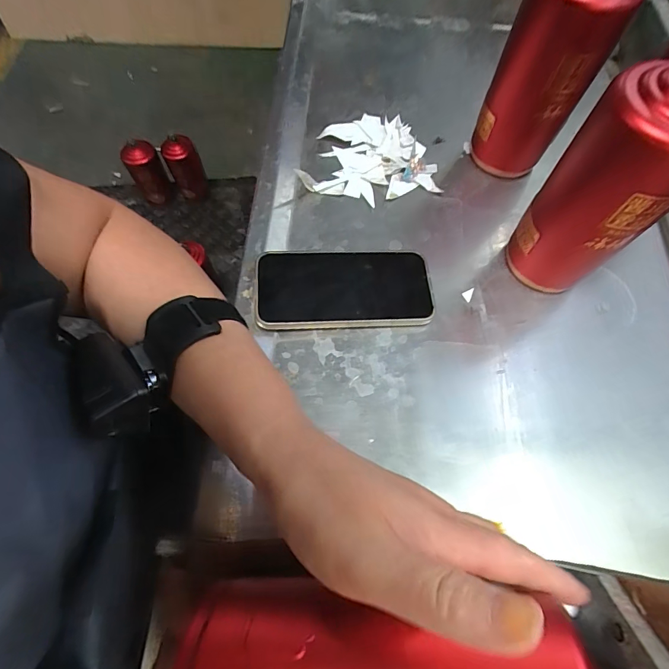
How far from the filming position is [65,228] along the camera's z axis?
0.24m

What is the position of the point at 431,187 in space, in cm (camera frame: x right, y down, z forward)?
(10.4, -15.8, 42.6)

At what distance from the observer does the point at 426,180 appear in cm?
42.8

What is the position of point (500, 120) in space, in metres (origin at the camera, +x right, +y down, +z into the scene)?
(0.164, -0.212, 0.393)

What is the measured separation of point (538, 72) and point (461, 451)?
33.9cm

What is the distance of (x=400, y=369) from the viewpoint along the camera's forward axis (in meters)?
0.34

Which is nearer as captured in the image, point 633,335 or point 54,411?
point 54,411

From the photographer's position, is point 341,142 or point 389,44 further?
point 389,44

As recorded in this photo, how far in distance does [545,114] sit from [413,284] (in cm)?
19.9

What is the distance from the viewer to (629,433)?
13.11 inches

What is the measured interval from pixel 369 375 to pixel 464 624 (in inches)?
8.48

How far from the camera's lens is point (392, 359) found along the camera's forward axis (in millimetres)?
342

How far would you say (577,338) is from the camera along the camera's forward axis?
1.182ft

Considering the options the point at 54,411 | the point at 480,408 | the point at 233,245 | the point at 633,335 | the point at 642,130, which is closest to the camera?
the point at 54,411

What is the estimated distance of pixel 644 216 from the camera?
0.900 feet

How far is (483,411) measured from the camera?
326 millimetres

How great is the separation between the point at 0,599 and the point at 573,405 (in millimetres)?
383

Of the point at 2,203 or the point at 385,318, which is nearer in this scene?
the point at 2,203

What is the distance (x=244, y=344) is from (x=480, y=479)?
0.21 meters

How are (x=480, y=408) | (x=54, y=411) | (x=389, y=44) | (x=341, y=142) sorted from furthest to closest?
(x=389, y=44) > (x=341, y=142) > (x=480, y=408) > (x=54, y=411)

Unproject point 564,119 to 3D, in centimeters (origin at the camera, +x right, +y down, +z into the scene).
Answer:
(21.8, -20.4, 37.7)

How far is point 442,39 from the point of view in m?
0.54

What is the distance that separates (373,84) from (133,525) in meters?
0.51
